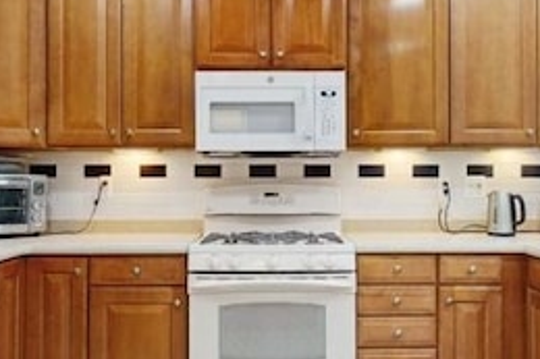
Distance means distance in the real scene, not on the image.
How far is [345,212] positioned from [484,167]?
2.68 feet

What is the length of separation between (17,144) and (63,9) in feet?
2.35

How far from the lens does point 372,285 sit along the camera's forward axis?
2.79 m

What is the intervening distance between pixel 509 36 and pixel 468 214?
97 centimetres

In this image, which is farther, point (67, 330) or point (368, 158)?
point (368, 158)

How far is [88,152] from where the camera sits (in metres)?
3.30

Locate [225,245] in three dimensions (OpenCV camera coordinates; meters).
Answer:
(-0.21, 0.30, 2.78)

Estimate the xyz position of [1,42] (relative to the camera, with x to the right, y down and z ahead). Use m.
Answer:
(-1.29, -0.66, 2.85)

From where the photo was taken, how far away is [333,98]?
116 inches

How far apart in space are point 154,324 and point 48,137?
1085mm

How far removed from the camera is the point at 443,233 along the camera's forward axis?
3.28 metres

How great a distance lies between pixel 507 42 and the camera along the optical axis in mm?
3094

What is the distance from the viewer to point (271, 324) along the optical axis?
272 cm

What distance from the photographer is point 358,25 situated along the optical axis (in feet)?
10.1

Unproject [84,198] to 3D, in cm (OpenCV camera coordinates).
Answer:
(-102, 10, 329)

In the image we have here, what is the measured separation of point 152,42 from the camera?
3.03 meters

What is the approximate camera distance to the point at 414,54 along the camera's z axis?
3081 mm

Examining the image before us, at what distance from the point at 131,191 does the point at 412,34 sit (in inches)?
67.1

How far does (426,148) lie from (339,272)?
87cm

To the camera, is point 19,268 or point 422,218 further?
point 422,218
